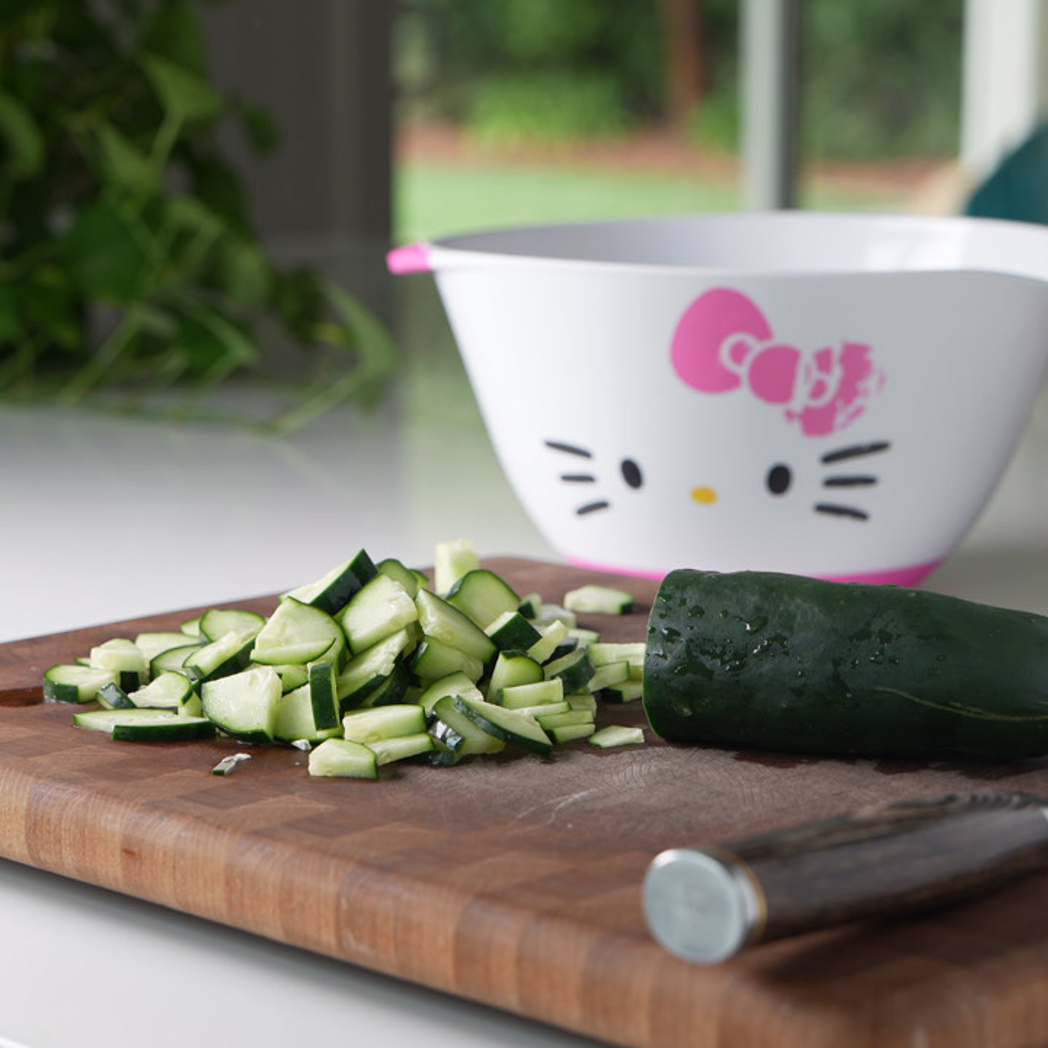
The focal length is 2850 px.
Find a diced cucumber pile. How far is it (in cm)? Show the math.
Position in the image: (371, 671)
Opposite edges: (44, 684), (642, 658)
Apparent span = sqrt((642 - 44)^2 + (684 - 658)^2) = 599 px
True span: about 18.7 cm
Depth = focal length * true span / apparent span = 2850 * 18.7 / 599 = 89.0 cm
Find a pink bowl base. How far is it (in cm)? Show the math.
Position in the image: (868, 578)
Opposite edges: (568, 561), (938, 566)
Apparent span = sqrt((938 - 568)^2 + (566 - 561)^2) = 370 px
True span: about 13.8 cm
Depth = focal length * true span / apparent span = 2850 * 13.8 / 370 = 106.3 cm
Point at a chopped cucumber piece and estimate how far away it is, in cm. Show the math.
Position in the image: (144, 725)
Opposite edges: (73, 719), (214, 729)
Apparent span = sqrt((214 - 73)^2 + (729 - 719)^2) = 141 px
True span: about 4.3 cm
Depth = focal length * true span / apparent span = 2850 * 4.3 / 141 = 86.9 cm
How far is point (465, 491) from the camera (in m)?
1.371
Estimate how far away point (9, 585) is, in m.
1.154
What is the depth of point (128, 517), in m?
1.294
